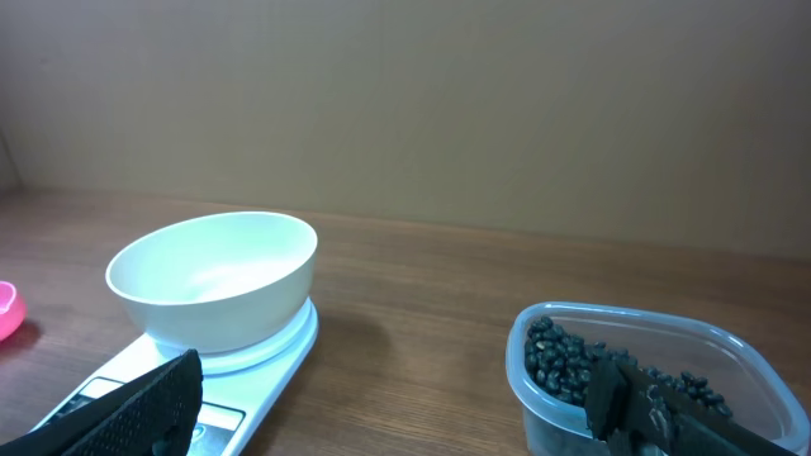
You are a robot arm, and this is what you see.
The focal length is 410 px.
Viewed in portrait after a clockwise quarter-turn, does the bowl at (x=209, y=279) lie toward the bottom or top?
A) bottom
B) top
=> B
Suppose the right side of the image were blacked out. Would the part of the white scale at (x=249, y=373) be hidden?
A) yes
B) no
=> B
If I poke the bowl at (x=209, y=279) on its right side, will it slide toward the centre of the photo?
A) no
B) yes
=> A
